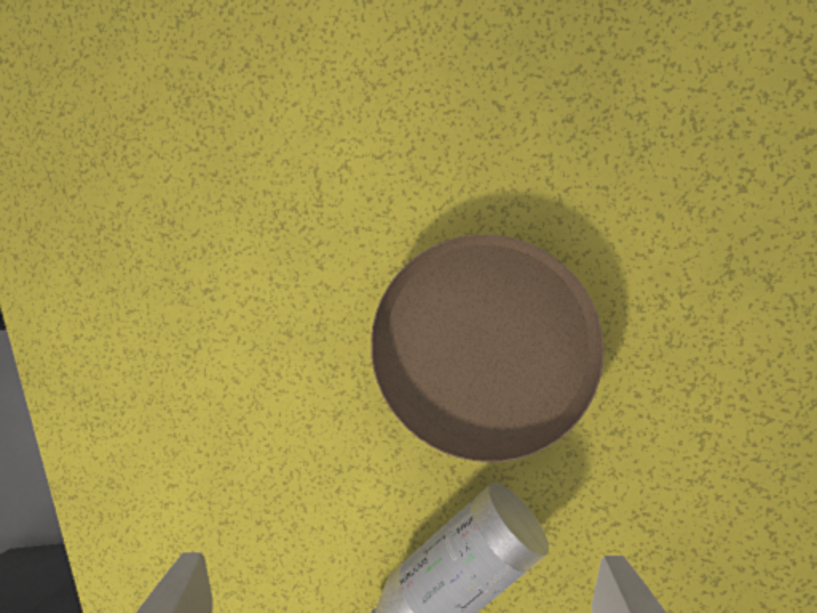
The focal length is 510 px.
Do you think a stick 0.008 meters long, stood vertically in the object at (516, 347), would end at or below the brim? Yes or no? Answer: yes
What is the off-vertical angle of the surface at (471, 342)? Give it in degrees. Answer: 90 deg
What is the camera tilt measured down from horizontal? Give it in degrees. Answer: 76 deg
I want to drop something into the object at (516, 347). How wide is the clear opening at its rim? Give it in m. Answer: 0.131 meters
